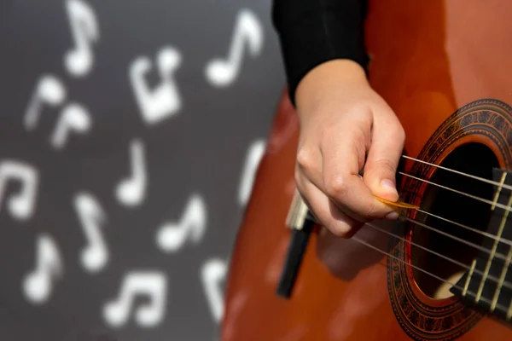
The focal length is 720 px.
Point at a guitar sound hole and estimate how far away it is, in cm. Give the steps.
Pixel: (454, 213)
Opposite edges: (428, 295), (478, 143)
Size in pixels = sqrt((478 - 428)^2 + (295 - 143)^2) = 160 px
True size ≈ 8.5 cm
Depth = focal length * true size / size in pixels = 720 * 8.5 / 160 = 38.2 cm
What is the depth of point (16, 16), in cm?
51.6
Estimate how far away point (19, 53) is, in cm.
52.0
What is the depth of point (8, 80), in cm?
52.2
